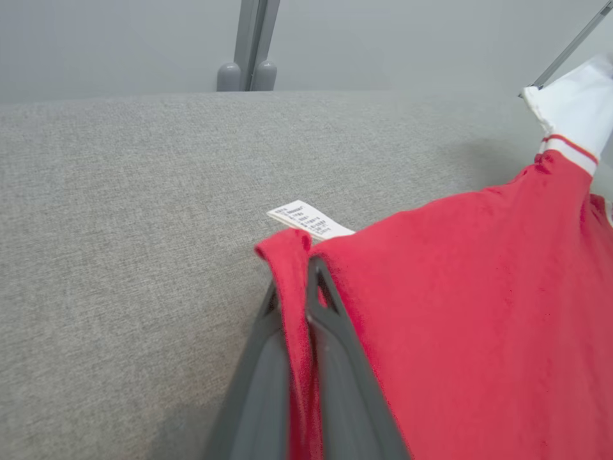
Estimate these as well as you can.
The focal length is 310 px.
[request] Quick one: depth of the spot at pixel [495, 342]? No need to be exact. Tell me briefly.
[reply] Estimated at 17 cm.
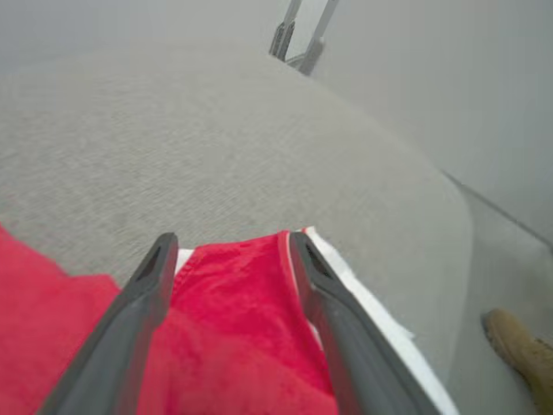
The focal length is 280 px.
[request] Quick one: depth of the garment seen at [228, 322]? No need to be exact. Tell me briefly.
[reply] Estimated at 16 cm.
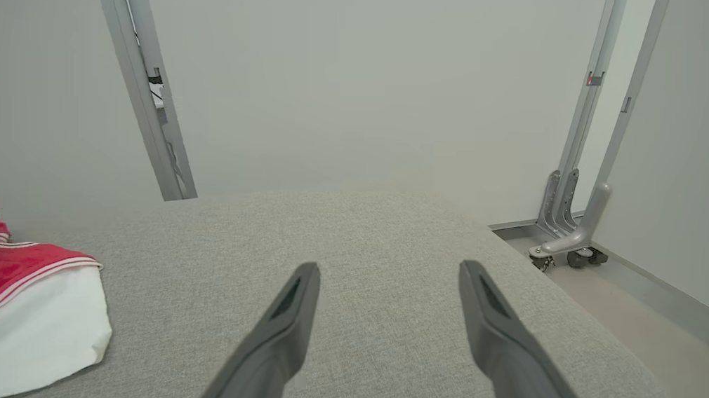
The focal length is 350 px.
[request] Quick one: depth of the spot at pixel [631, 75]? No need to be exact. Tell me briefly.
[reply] Estimated at 74 cm.
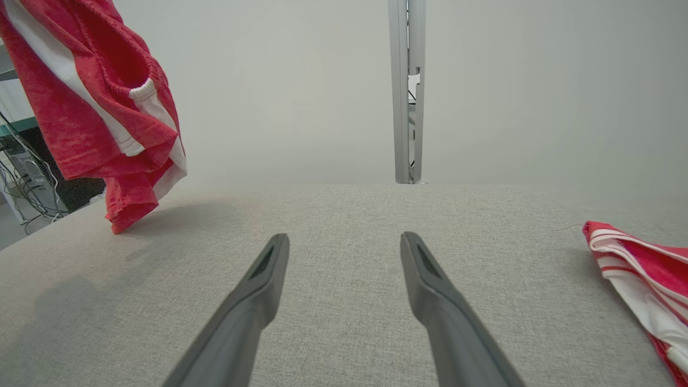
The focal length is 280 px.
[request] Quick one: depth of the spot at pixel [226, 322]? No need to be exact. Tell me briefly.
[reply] Estimated at 7 cm.
